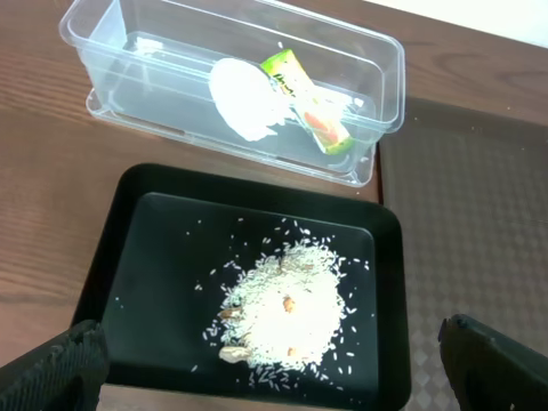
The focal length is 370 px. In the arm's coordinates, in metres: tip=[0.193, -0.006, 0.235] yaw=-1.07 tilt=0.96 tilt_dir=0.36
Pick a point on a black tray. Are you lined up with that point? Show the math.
Black tray: pixel (152, 260)
Where the gripper would land, going straight down: (209, 381)
Gap right in the image ~ -0.060 m
Gap up in the image ~ 0.100 m
Image right, in the arm's axes = (cos(yaw), sin(yaw)) = (cos(-1.07), sin(-1.07)) = (0.480, -0.877)
Image up, in the arm's axes = (-sin(yaw), cos(yaw)) = (0.877, 0.480)
Move = gap right * image right + gap up * image up = -0.060 * (0.480, -0.877) + 0.100 * (0.877, 0.480) = (0.059, 0.101) m
New position = tip + move = (0.193, -0.006) + (0.059, 0.101) = (0.252, 0.095) m
Distance to move = sqrt(0.059**2 + 0.101**2) = 0.117 m
Lined up (within 0.02 m)? 0.117 >= 0.02, so no
